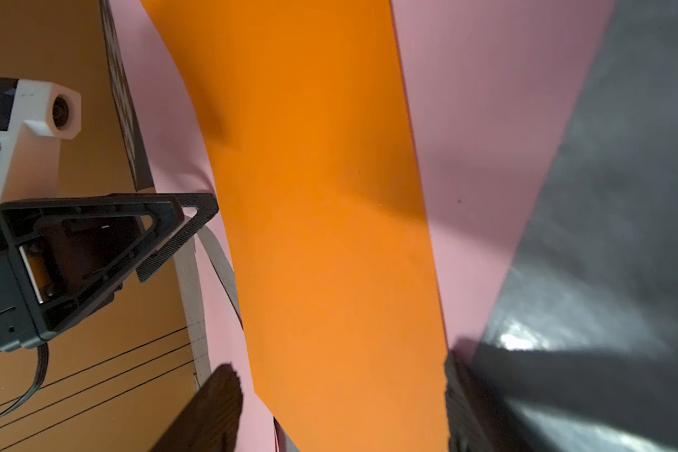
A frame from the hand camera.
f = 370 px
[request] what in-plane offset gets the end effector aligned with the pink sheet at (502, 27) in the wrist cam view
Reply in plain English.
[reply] Shift 3.0 cm right and 7.9 cm up.
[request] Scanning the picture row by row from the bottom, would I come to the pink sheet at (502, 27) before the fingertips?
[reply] No.
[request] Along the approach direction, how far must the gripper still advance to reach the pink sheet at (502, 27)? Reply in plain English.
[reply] Approximately 1.2 cm.
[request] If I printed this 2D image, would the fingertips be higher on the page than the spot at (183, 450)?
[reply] Yes.
